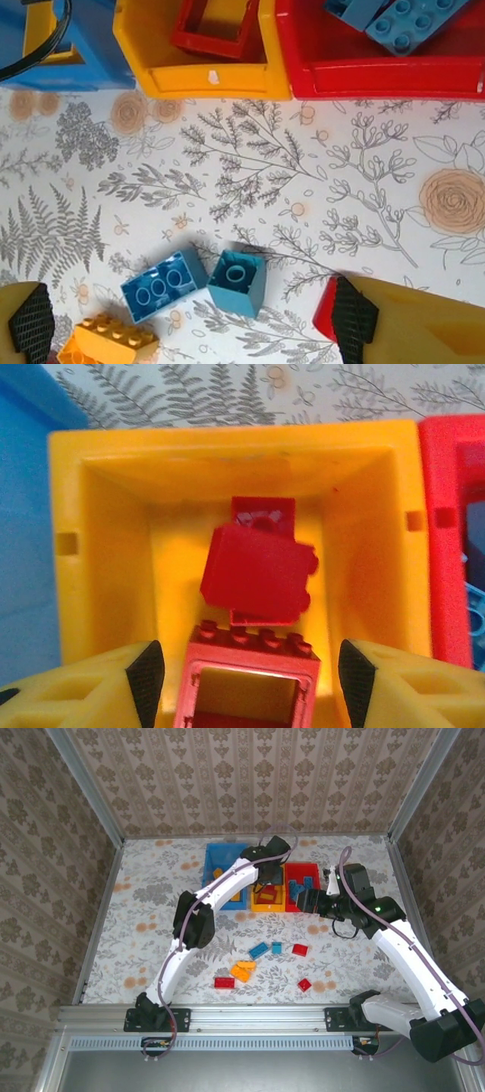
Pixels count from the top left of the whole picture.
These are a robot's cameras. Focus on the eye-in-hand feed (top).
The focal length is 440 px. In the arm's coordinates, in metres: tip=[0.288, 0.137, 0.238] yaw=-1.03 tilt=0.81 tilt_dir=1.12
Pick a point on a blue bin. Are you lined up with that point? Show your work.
Blue bin: at (89, 49)
Spot straight below the gripper: (364, 248)
Offset right in the picture ≈ -0.163 m
Offset up in the picture ≈ 0.144 m
Picture right, in the arm's axes = (cos(yaw), sin(yaw)) = (cos(-1.03), sin(-1.03)) = (0.515, -0.857)
Picture up, in the arm's axes = (-sin(yaw), cos(yaw)) = (0.857, 0.515)
Move = offset right × picture right + offset up × picture up = -0.163 × (0.515, -0.857) + 0.144 × (0.857, 0.515) = (0.039, 0.214) m
Goal = tip + move = (0.288, 0.137) + (0.039, 0.214) = (0.327, 0.351) m
Distance to move = √(0.039² + 0.214²) = 0.218 m
Lined up (within 0.02 m)? 0.218 ≥ 0.02, so no
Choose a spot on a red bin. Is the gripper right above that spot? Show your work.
Red bin: at (391, 83)
Spot straight below the gripper: (364, 248)
Offset right in the picture ≈ 0.031 m
Offset up in the picture ≈ 0.096 m
Picture right, in the arm's axes = (cos(yaw), sin(yaw)) = (cos(-1.03), sin(-1.03)) = (0.515, -0.857)
Picture up, in the arm's axes = (-sin(yaw), cos(yaw)) = (0.857, 0.515)
Move = offset right × picture right + offset up × picture up = 0.031 × (0.515, -0.857) + 0.096 × (0.857, 0.515) = (0.098, 0.023) m
Goal = tip + move = (0.288, 0.137) + (0.098, 0.023) = (0.386, 0.160) m
Distance to move = √(0.098² + 0.023²) = 0.101 m
Lined up (within 0.02 m)? 0.101 ≥ 0.02, so no
